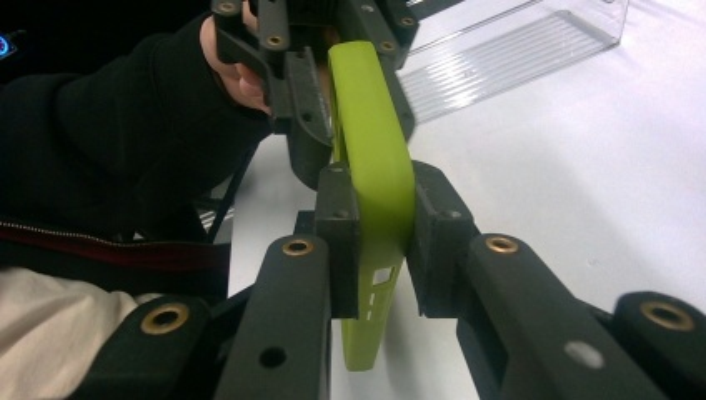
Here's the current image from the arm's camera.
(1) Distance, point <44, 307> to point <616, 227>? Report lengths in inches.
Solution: 16.5
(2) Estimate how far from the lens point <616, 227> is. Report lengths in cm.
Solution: 21.8
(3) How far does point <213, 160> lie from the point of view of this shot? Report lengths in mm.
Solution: 305
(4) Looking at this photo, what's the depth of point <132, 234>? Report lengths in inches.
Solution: 14.5
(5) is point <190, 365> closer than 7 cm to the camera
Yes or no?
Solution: Yes
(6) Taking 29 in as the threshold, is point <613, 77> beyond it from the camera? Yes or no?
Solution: No
